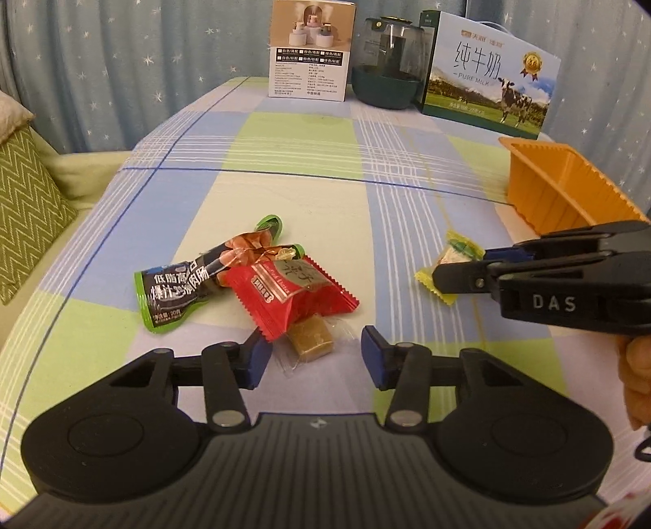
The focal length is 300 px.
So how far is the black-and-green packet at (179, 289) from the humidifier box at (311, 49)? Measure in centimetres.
44.2
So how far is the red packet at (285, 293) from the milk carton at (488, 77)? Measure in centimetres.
53.9
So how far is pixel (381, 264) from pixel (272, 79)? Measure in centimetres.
40.4
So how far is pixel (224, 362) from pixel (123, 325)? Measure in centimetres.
12.5
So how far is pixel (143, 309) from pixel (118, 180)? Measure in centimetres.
20.4
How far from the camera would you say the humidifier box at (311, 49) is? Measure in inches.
16.3
